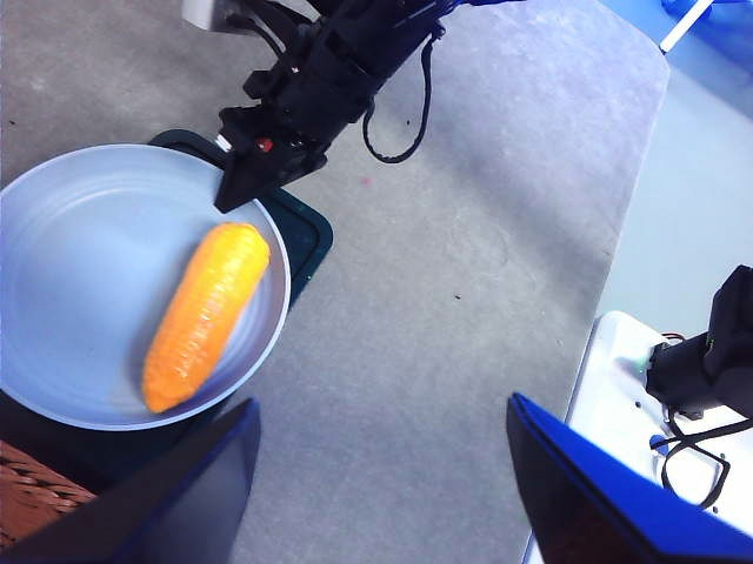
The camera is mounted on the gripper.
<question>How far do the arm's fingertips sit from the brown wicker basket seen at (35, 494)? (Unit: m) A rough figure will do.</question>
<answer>0.24m in a straight line.</answer>
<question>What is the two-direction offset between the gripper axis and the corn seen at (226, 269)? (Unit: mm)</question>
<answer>To center the corn seen at (226, 269) on the tool axis, the gripper moves 110mm to the left and 49mm down.</answer>
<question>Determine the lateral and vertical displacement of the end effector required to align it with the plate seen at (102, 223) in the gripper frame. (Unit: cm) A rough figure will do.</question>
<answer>It's 21cm to the left and 3cm down in the gripper's frame.</answer>
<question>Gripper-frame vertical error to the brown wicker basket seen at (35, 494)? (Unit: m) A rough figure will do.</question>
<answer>Go 0.12m down.</answer>
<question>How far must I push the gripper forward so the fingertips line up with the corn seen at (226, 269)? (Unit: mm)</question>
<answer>About 241mm along the axis.</answer>
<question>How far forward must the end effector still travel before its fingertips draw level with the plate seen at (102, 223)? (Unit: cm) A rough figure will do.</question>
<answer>The plate seen at (102, 223) is 28cm ahead.</answer>
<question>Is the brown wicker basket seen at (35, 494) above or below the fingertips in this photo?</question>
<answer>The brown wicker basket seen at (35, 494) appears below the fingertips in the photo.</answer>
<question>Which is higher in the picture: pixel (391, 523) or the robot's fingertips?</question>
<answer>The robot's fingertips are higher in the picture.</answer>
